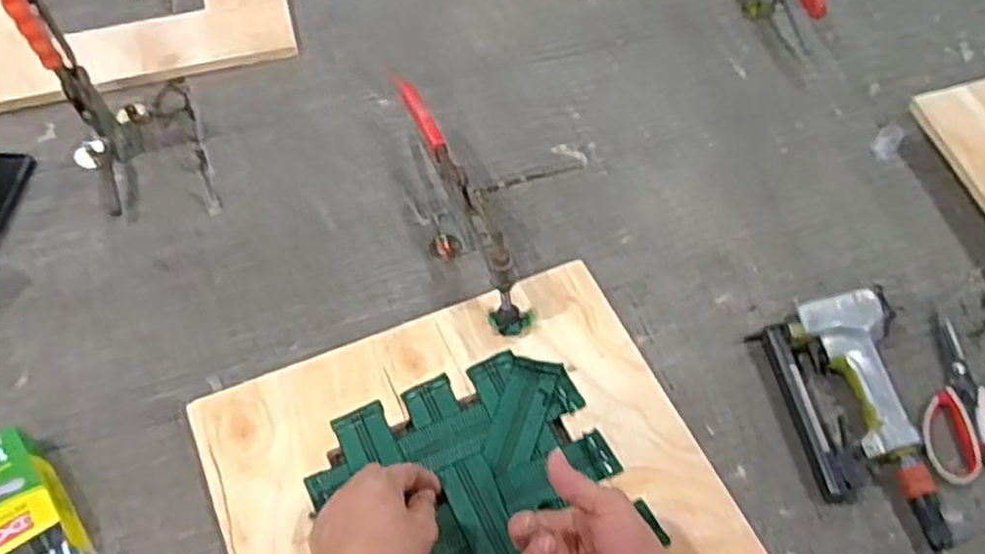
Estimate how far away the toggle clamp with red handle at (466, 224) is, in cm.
74.9
